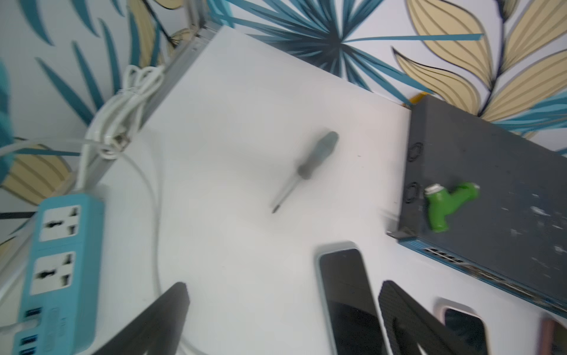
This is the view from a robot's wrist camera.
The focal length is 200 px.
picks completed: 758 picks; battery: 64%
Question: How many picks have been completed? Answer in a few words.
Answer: 758 picks

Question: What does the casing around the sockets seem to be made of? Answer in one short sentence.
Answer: It seems to be made of hard plastic.

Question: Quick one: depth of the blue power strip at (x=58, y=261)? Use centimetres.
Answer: 21.0 centimetres.

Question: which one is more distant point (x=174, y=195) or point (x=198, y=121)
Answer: The more distant is point (x=198, y=121).

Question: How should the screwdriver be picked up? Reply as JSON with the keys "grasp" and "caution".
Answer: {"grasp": "Close the gripper around the handle", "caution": "Keep the tip pointed away from people and from the devices nearby"}

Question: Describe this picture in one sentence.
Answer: A white tabletop against a leaf-patterned backdrop holds a screwdriver, a blue power strip with white cords, a dark box with a green Y-shaped piece on it, and a black phone-like device, with dark gripper fingers at the bottom edge.

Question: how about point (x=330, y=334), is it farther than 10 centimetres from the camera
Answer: yes

